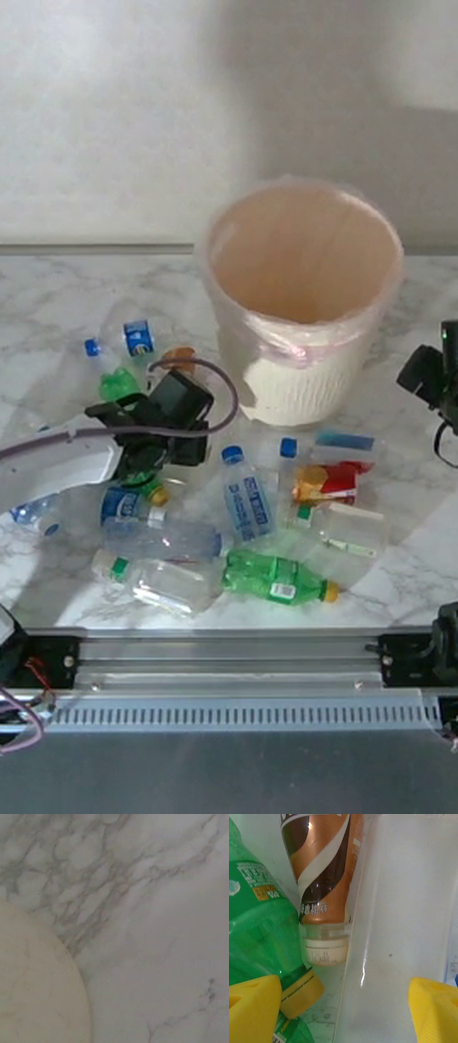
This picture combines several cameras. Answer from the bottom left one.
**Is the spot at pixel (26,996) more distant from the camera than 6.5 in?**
Yes

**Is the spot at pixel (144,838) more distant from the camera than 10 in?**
Yes

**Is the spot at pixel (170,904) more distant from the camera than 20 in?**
No

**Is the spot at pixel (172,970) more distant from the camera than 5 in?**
Yes

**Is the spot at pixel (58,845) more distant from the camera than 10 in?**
Yes

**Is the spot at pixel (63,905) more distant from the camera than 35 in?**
No

